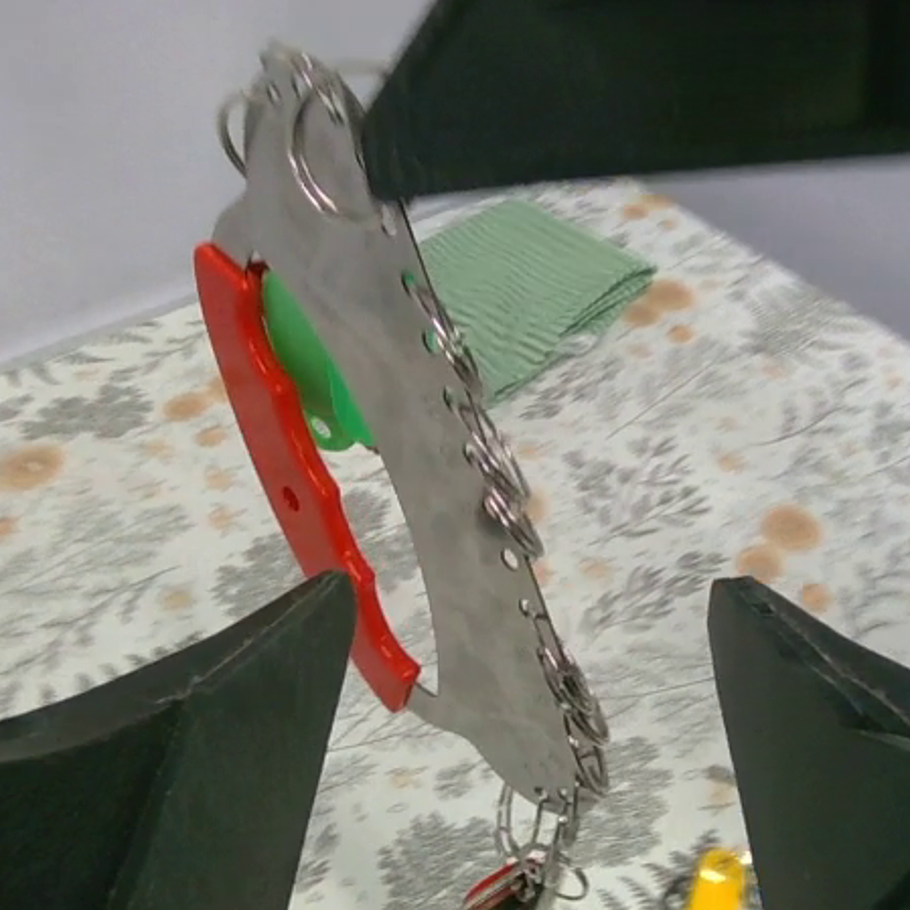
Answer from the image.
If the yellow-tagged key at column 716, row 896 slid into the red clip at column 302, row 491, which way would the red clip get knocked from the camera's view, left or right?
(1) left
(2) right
1
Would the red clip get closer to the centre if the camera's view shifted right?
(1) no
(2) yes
1
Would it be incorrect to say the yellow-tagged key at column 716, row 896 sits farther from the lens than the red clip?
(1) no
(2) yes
1
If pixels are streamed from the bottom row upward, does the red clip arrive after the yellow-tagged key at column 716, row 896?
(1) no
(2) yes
2
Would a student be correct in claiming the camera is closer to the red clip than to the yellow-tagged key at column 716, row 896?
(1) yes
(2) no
1
